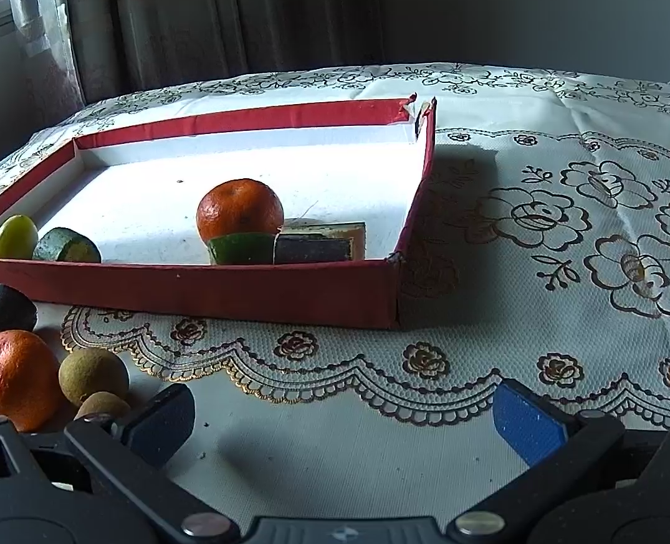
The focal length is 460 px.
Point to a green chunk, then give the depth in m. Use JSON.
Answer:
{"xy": [68, 248], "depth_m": 0.220}

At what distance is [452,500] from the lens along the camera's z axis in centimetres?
12.8

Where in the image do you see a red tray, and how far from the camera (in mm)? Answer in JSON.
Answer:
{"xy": [174, 285], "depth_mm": 194}

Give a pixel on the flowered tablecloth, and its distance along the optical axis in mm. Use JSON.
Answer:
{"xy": [598, 248], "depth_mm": 214}

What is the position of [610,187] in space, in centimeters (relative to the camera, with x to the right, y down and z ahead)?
(17.8, -5.5, 26.2)

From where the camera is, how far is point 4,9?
622 mm

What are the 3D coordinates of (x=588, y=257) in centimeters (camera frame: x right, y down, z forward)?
(12.6, -0.8, 21.0)

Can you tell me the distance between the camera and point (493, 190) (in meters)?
0.27

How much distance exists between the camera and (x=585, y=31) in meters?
0.88

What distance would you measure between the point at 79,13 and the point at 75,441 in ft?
2.64

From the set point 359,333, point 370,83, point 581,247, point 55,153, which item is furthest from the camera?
point 370,83

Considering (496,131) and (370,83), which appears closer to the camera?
(496,131)

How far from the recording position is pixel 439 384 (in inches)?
6.50

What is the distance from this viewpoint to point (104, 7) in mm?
635

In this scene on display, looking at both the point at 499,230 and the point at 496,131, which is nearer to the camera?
the point at 499,230

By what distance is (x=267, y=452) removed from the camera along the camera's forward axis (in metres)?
0.15

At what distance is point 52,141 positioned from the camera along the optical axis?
0.53 metres

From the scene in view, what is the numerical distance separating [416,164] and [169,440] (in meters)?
0.24

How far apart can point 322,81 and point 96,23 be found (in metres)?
0.45

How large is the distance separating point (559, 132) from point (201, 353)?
1.046 ft
